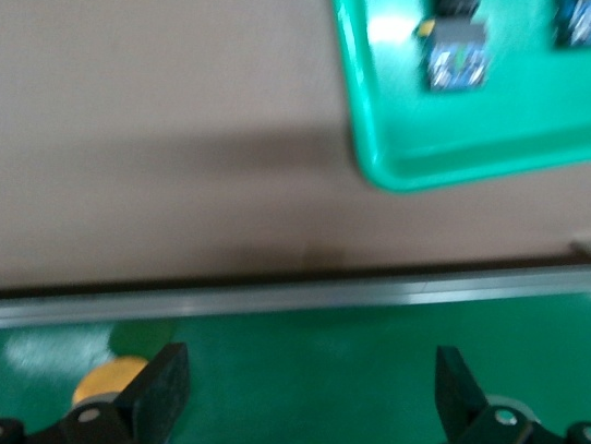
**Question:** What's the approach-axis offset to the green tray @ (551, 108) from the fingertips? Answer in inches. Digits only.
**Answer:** 5.4

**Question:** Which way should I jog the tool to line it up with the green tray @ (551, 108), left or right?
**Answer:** right

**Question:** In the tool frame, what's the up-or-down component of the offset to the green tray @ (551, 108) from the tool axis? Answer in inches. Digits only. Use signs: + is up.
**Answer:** 4.3

